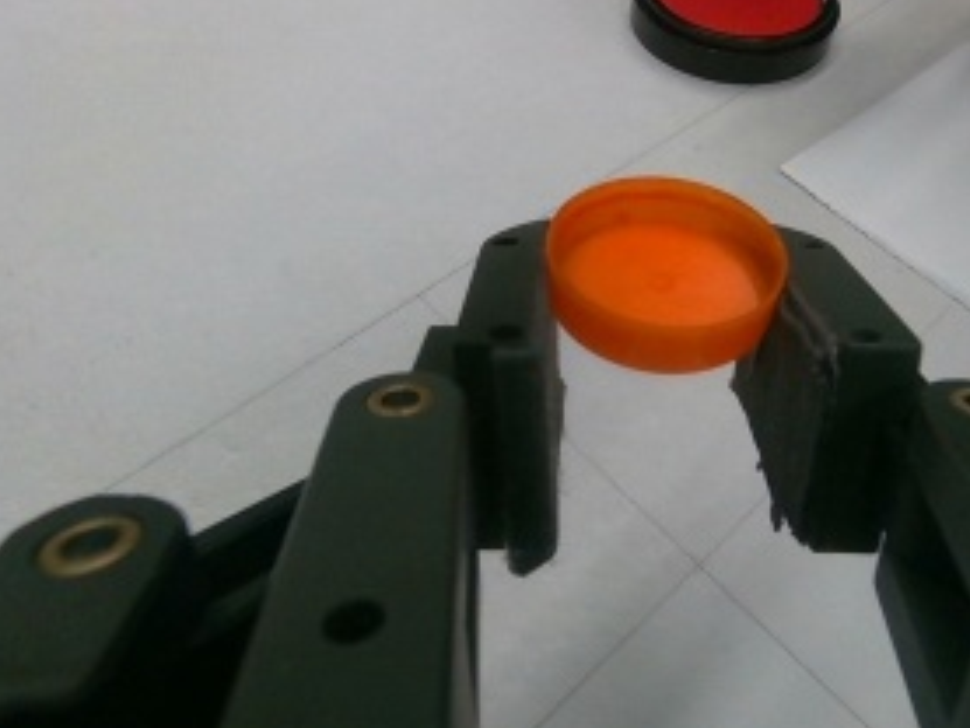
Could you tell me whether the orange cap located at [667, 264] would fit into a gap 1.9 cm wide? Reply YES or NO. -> NO
